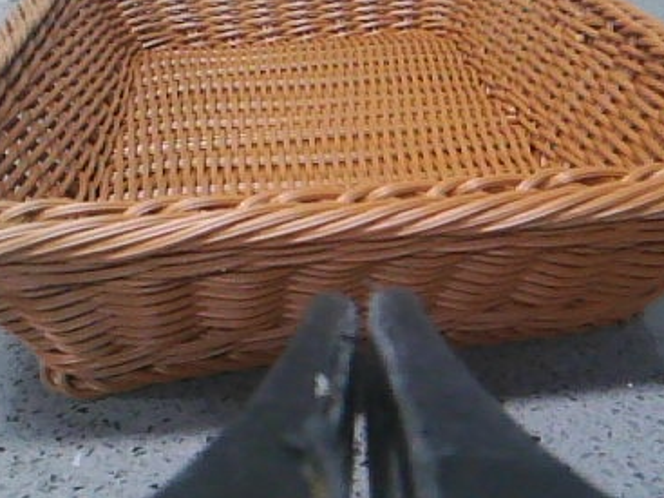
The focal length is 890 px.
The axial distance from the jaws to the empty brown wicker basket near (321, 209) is 8.4 cm.
